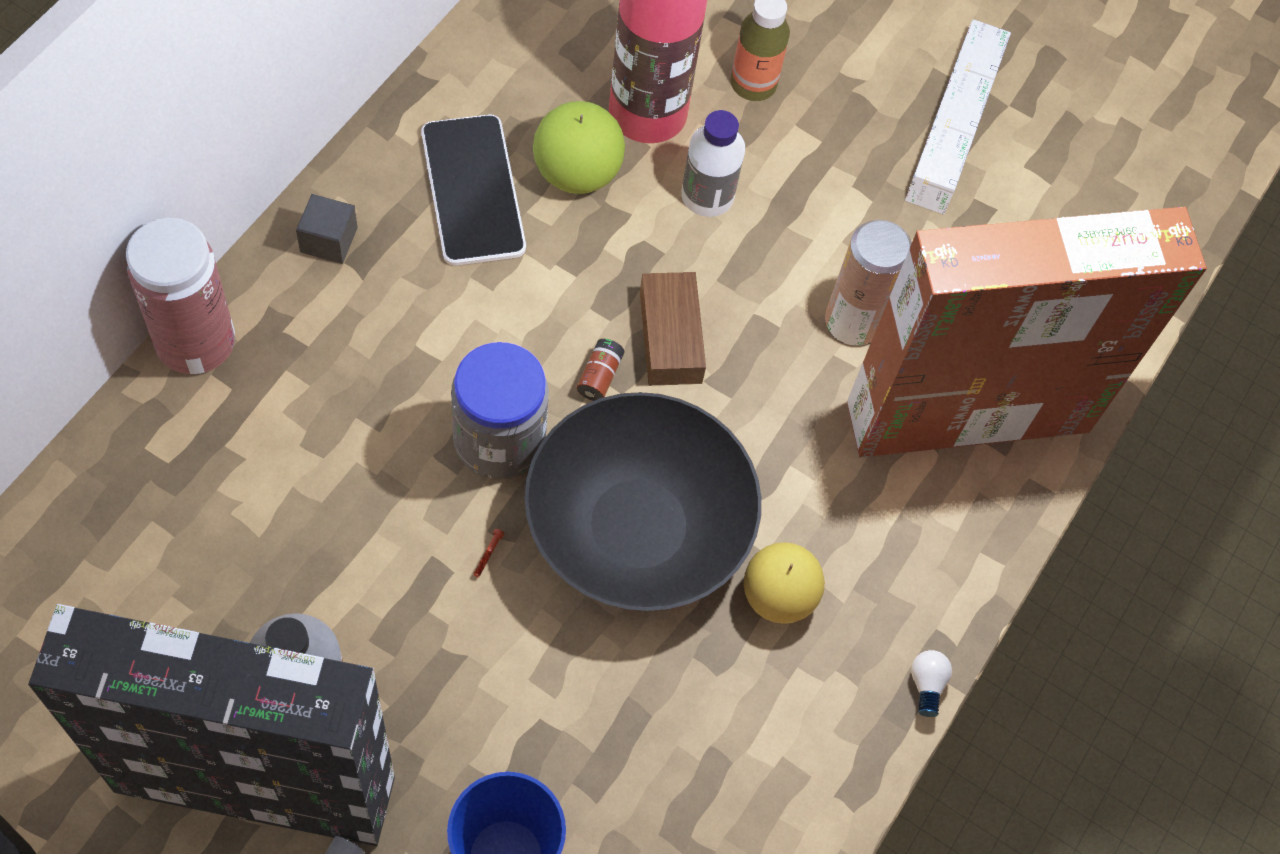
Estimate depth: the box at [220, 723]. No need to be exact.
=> Somewhere near 4ft.
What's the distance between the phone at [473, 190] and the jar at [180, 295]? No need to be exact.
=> It comes to 1ft.
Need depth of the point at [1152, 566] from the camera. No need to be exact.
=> The camera is 8ft from the point at [1152, 566].
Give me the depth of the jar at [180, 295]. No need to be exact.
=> Roughly 5ft from the viewpoint.
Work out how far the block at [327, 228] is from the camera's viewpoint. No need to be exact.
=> I'd say 5ft.
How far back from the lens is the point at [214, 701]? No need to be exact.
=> Looks like 4ft.
